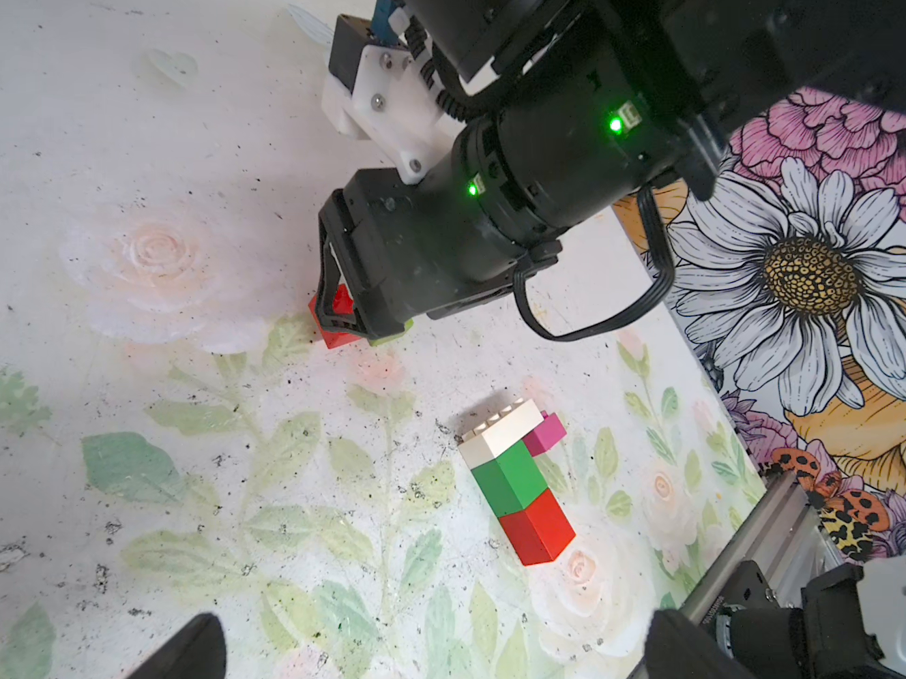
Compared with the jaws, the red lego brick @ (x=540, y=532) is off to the right.
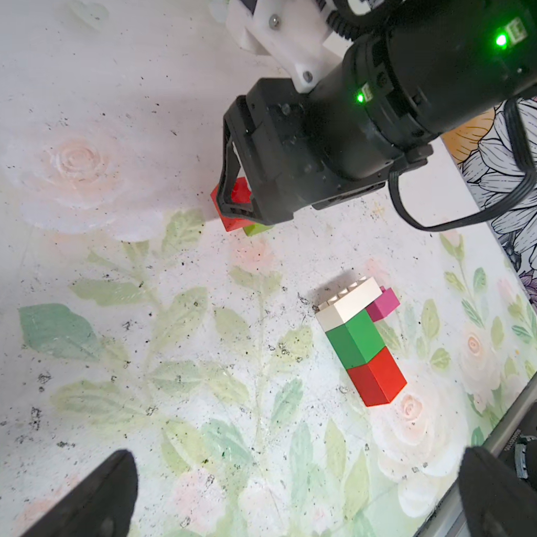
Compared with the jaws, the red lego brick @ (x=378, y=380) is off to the right.
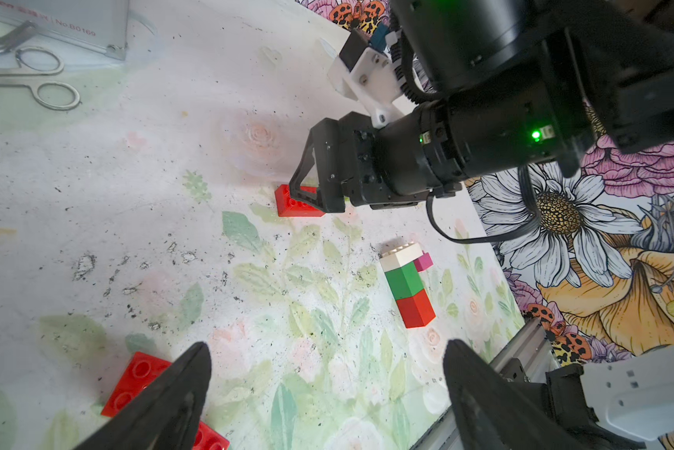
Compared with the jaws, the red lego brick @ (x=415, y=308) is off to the right.
